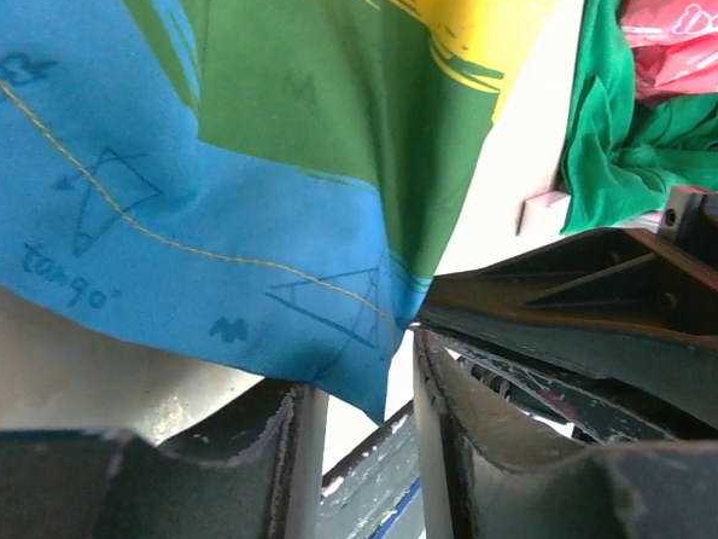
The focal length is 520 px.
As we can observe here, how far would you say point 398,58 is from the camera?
12.1cm

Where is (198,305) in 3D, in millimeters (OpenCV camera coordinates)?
(-29, 6, 95)

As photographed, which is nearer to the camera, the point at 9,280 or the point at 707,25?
the point at 9,280

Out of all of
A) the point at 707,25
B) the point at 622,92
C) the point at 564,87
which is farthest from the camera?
the point at 622,92

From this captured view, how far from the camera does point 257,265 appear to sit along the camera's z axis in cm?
10.1

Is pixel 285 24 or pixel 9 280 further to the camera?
pixel 285 24

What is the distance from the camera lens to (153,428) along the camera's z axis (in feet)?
0.400

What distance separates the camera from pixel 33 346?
0.093m

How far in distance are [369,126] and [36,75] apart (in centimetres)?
7.0

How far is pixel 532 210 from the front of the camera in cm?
39.1

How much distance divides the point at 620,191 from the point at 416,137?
0.419m

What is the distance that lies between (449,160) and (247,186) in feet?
0.166

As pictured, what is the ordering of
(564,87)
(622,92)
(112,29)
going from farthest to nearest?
(622,92) → (564,87) → (112,29)

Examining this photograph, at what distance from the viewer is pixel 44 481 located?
3.1cm

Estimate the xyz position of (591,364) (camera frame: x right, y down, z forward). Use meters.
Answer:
(0.063, 0.025, 0.138)

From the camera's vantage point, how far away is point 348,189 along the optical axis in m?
0.113

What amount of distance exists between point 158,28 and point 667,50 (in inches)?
25.01

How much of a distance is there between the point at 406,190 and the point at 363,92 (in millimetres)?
26

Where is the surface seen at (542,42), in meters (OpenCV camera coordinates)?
(0.118, -0.145, 0.331)

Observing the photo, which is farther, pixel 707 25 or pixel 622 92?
pixel 622 92

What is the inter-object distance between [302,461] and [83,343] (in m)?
0.051

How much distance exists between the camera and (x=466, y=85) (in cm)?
11.9

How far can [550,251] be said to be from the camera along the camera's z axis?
175 millimetres
